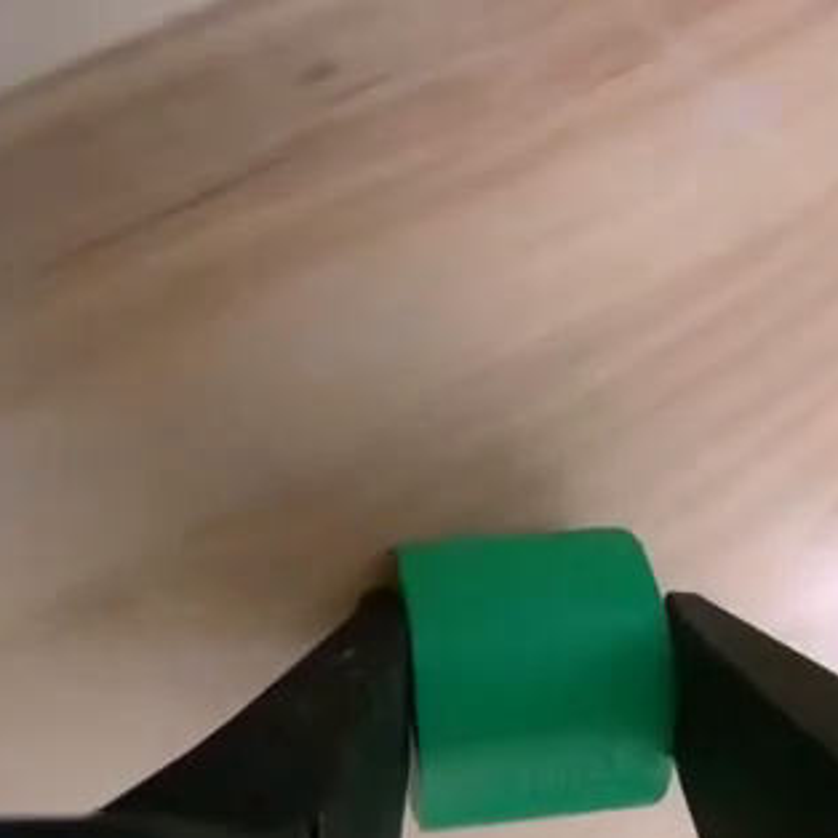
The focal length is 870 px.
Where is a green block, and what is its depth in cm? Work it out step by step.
Position in the image: (532, 604)
Endpoints: (529, 535), (550, 815)
Apparent span = sqrt((550 - 529)^2 + (815 - 535)^2) = 281 px
True span ≈ 3.2 cm
Depth = focal length * true span / apparent span = 870 * 3.2 / 281 = 9.9 cm
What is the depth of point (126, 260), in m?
0.088
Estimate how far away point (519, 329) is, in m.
0.105
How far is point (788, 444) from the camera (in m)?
0.126
